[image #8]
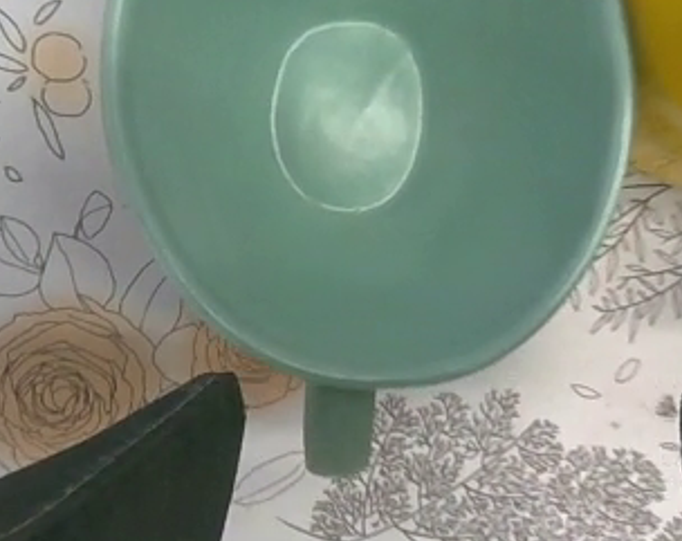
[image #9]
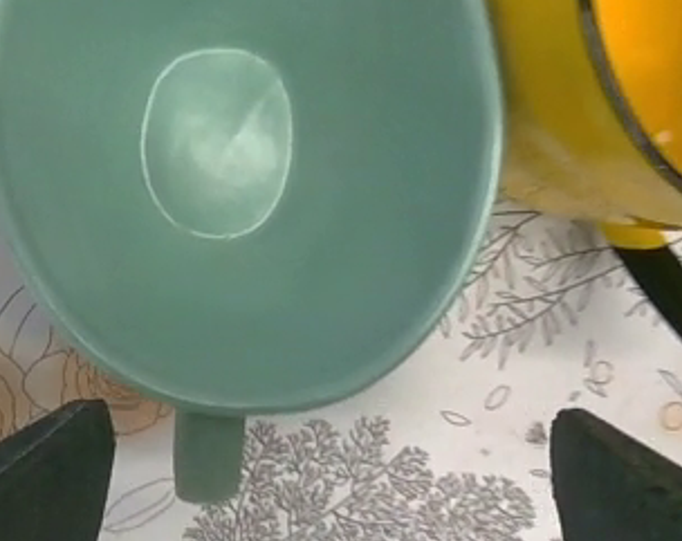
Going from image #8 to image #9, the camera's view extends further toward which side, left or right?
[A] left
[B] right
[B] right

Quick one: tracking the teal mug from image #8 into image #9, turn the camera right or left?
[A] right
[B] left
[B] left

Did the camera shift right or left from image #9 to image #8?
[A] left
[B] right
[A] left

